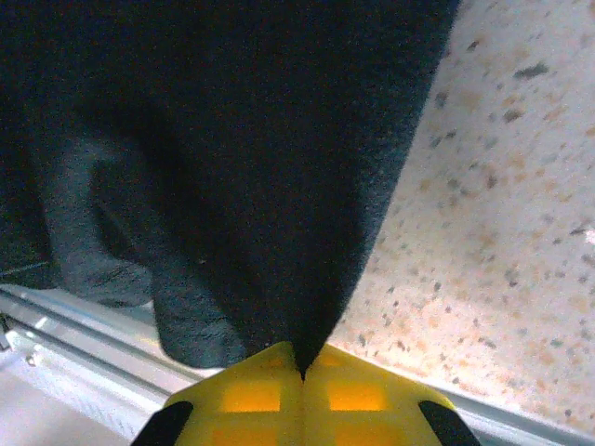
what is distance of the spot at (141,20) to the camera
About 102 mm
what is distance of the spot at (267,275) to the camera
About 120 mm
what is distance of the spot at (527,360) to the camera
About 104 mm
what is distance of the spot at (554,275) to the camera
About 90 mm
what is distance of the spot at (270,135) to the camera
About 100 mm
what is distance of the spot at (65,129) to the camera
About 126 mm
